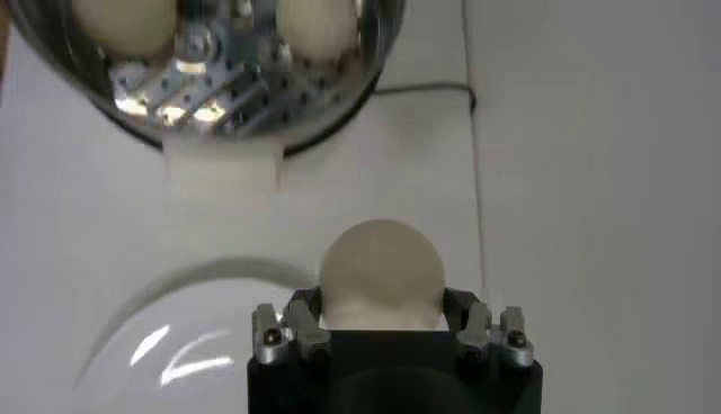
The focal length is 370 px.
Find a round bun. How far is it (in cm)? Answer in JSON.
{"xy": [383, 273], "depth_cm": 21.2}
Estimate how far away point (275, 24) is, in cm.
35.1
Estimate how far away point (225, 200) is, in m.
0.461
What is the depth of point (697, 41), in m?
0.668
